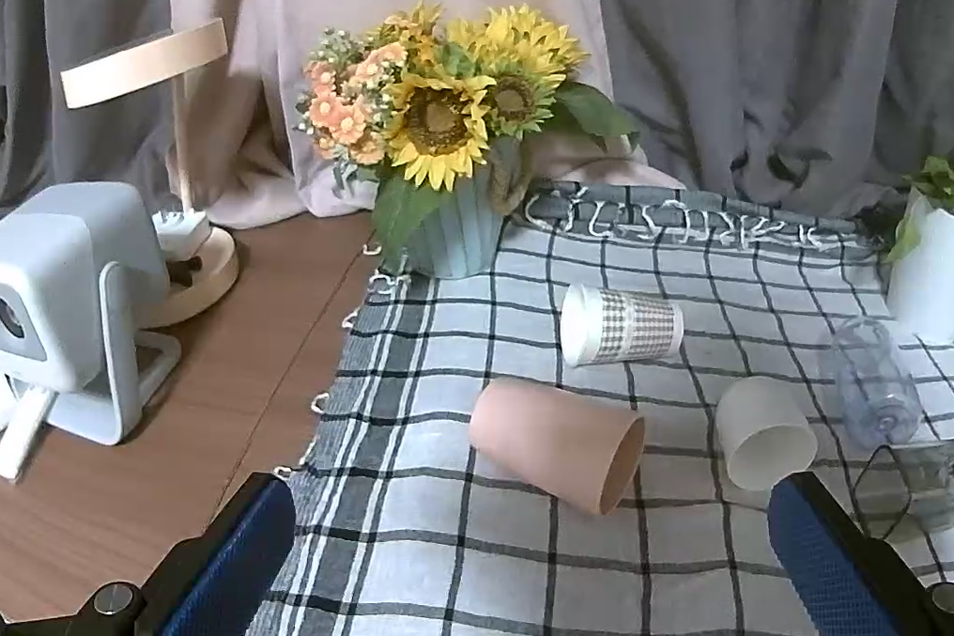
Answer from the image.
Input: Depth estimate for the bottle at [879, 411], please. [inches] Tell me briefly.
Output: The estimated depth of the bottle at [879, 411] from the camera is 15.5 inches.
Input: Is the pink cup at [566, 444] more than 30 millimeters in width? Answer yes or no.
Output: yes
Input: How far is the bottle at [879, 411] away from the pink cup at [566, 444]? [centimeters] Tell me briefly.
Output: The bottle at [879, 411] and the pink cup at [566, 444] sit about 25.8 centimeters from each other.
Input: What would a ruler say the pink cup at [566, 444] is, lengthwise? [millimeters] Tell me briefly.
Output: The estimated length of the pink cup at [566, 444] is 118 millimeters.
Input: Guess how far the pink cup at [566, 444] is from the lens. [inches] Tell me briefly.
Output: From the viewpoint of this photo, the pink cup at [566, 444] is 13.7 inches away.
